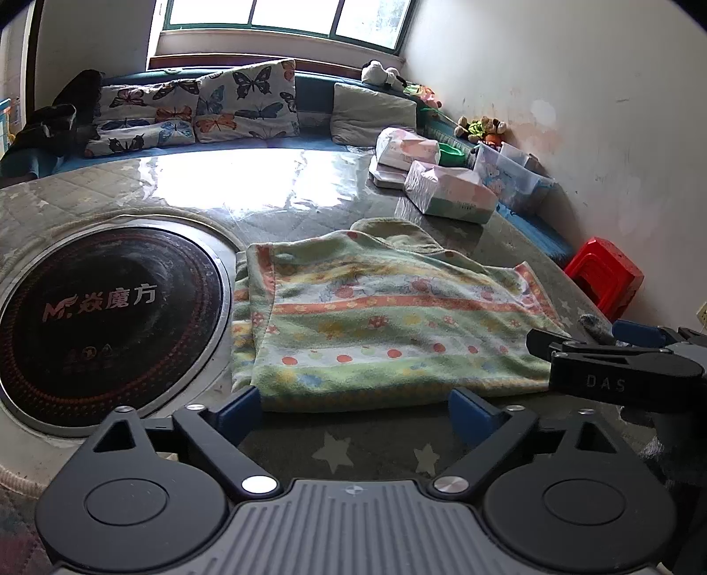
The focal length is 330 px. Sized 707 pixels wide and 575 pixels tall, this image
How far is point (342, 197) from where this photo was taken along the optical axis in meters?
0.43

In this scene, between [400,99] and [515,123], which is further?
[400,99]

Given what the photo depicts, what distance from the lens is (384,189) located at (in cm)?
48.6

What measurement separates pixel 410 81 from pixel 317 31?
923 mm

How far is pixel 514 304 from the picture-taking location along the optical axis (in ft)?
0.99

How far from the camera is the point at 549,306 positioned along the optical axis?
0.31 metres

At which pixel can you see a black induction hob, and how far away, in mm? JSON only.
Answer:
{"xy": [102, 319], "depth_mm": 202}

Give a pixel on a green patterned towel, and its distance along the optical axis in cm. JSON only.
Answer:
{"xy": [389, 319], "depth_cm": 24.0}

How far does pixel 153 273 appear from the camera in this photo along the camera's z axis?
0.25 metres

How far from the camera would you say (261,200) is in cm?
37.4

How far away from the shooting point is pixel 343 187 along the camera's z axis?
45.6 centimetres

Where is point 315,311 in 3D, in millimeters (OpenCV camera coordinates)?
(-30, 0, 237)

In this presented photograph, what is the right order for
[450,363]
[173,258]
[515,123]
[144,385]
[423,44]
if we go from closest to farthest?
[144,385] < [450,363] < [173,258] < [515,123] < [423,44]

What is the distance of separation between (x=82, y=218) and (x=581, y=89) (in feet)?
6.88

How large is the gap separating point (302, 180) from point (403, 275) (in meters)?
0.25

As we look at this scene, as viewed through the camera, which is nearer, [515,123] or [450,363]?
[450,363]

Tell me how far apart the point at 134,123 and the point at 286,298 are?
1699 millimetres

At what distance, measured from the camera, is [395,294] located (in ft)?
0.86

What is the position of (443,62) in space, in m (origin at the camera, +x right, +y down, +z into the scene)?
(0.679, -1.946, 1.957)
